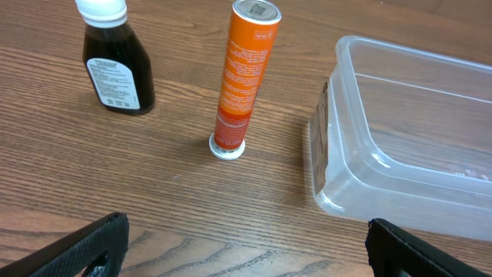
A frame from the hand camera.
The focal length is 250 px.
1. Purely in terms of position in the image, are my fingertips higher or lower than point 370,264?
Higher.
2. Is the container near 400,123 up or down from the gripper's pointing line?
Down.
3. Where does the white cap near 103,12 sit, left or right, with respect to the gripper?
Left.
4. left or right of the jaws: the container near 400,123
Right.
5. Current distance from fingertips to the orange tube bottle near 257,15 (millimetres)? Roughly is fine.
Approximately 105 millimetres.
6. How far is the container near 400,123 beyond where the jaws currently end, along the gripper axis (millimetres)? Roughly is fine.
Approximately 218 millimetres.
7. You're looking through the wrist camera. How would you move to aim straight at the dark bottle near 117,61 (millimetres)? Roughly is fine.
Left by 99 millimetres, up by 42 millimetres.
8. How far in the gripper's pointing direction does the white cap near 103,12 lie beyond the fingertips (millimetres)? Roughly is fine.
Approximately 113 millimetres.
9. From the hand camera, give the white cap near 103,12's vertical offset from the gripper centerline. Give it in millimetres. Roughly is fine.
Up by 75 millimetres.
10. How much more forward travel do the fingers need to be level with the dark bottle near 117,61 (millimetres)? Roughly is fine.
Approximately 126 millimetres.
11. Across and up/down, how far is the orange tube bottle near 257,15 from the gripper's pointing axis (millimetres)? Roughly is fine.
Right by 6 millimetres, up by 73 millimetres.
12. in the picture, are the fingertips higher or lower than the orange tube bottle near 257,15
Lower.
